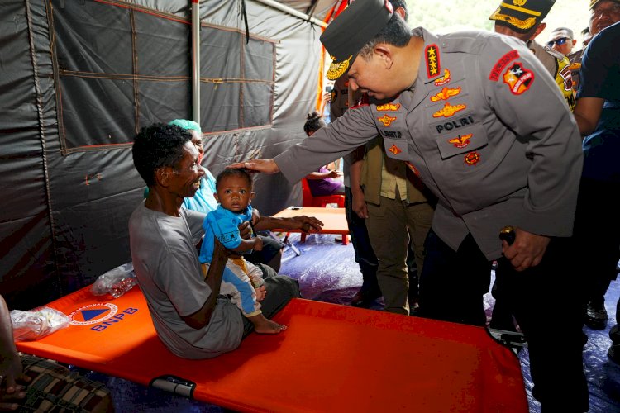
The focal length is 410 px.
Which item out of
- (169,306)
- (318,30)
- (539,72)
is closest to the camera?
(539,72)

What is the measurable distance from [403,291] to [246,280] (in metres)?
1.26

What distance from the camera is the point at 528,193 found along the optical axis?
148cm

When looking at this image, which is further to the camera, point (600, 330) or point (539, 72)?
point (600, 330)

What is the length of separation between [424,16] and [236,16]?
220 inches

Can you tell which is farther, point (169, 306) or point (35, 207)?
point (35, 207)

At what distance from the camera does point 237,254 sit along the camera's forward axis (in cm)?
213

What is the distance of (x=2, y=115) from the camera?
2.35 meters

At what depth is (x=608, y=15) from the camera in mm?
2492

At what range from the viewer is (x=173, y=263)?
1.54 m

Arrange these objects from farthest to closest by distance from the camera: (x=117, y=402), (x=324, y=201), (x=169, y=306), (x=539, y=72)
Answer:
(x=324, y=201)
(x=117, y=402)
(x=169, y=306)
(x=539, y=72)

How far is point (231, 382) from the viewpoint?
1.77m

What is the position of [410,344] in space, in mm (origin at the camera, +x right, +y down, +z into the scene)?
(516, 708, 2088)

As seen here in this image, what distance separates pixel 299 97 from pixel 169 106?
124 inches

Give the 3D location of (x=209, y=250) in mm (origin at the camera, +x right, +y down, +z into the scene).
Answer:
(-497, 219, 2010)

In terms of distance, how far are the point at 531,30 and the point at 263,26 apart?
12.1 feet

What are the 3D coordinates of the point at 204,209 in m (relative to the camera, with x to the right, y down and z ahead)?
(-0.74, 0.02, 2.84)

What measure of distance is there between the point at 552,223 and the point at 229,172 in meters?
1.42

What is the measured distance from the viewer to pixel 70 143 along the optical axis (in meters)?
2.80

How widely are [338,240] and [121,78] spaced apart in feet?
9.72

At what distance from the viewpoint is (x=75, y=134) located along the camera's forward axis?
9.28 feet

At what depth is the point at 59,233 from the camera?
110 inches

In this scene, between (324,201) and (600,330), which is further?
(324,201)
